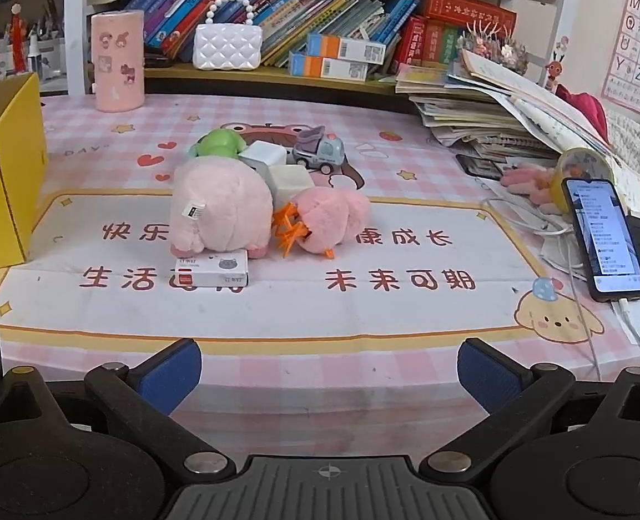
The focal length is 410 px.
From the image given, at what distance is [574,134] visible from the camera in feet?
1.670

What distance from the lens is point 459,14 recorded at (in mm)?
710

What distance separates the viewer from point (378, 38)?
0.728 meters

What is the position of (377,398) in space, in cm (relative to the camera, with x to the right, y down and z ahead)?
(3.7, 9.0, 25.8)

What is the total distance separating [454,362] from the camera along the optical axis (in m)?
0.277

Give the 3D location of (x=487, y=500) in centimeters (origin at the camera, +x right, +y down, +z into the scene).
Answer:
(2.4, 3.5, 4.9)

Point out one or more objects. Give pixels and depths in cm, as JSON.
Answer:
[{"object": "pink plush toy", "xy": [220, 208], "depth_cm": 27.7}]

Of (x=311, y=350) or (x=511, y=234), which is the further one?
(x=511, y=234)

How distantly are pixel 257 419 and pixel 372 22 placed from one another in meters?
0.737

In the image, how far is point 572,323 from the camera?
321mm

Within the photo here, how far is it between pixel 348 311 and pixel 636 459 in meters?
0.259

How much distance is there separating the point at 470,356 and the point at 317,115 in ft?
1.968

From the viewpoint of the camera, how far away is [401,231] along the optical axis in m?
0.402

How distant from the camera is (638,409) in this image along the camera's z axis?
0.220 feet

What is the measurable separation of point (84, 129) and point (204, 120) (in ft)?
0.602

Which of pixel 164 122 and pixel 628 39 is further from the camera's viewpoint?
pixel 628 39

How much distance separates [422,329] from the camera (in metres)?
0.298

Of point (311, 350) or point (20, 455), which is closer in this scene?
point (20, 455)
